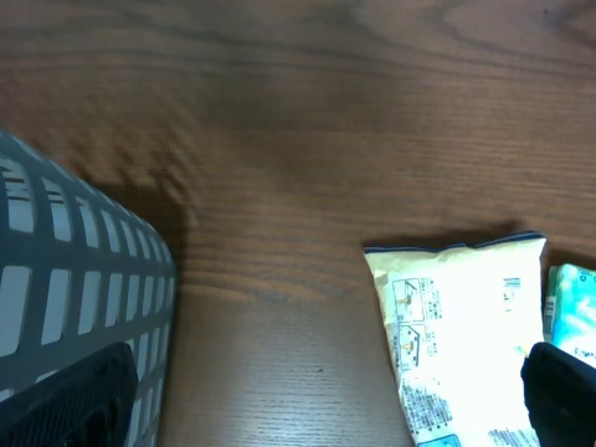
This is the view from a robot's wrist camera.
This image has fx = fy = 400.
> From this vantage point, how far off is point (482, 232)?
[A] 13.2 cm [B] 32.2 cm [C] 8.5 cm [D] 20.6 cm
B
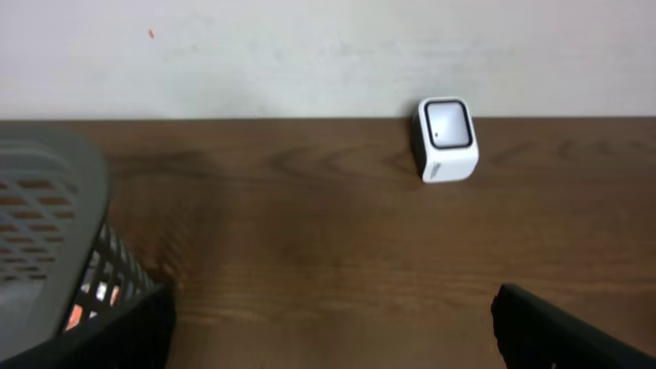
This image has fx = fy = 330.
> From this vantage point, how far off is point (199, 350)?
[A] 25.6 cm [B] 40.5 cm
B
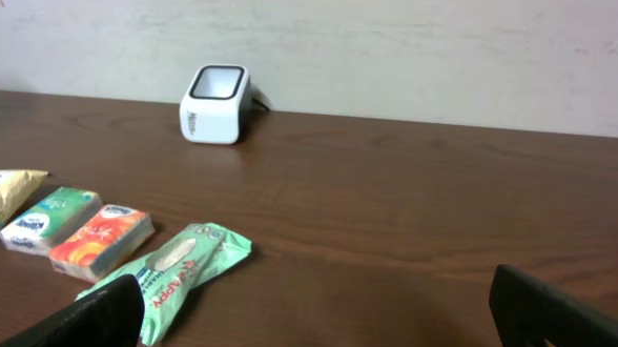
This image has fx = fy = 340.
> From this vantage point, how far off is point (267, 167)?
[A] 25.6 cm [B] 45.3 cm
B
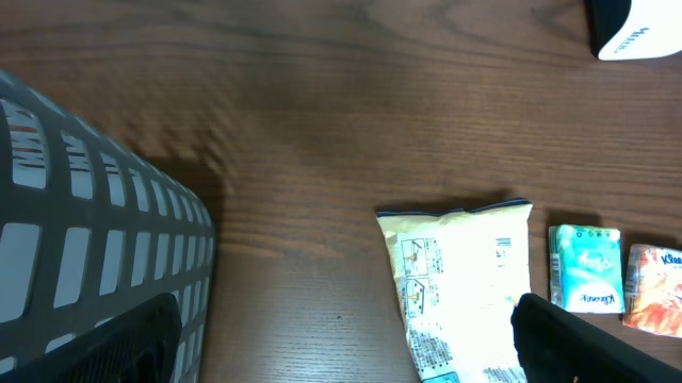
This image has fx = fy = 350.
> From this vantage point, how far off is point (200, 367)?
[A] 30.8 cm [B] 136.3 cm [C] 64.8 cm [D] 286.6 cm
A
